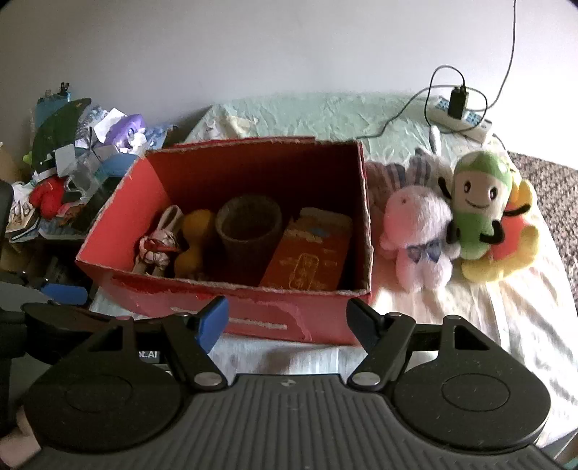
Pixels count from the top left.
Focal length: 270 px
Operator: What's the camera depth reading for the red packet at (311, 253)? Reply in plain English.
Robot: It's 30.7 centimetres away.
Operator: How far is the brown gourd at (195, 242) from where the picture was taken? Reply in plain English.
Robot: 34.0 centimetres.
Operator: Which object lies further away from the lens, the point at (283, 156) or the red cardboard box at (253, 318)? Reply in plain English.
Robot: My answer is the point at (283, 156).
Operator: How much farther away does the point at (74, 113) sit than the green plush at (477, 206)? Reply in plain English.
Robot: About 29.2 centimetres further away.
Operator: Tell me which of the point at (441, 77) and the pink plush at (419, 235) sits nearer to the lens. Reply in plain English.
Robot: Looks like the pink plush at (419, 235).
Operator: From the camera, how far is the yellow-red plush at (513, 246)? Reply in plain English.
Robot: Maybe 24.8 centimetres.
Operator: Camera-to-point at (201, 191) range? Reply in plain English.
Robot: I'd estimate 38.2 centimetres.
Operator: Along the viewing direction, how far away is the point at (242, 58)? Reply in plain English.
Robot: The camera is 60.2 centimetres from the point at (242, 58).
